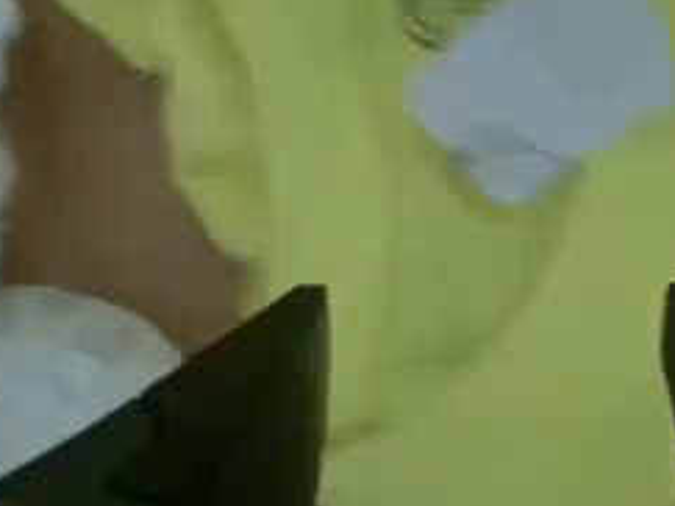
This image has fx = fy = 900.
The direct distance between the white label located at (540, 79) and pixel (70, 415) works out to 113 millimetres.
Seen from the camera, the white label located at (540, 79) lies at a depth of 162 millimetres.
The camera sees pixel (448, 348) at a depth of 166 millimetres.
Of pixel (601, 490) and pixel (218, 437), the one farther from the camera is pixel (601, 490).
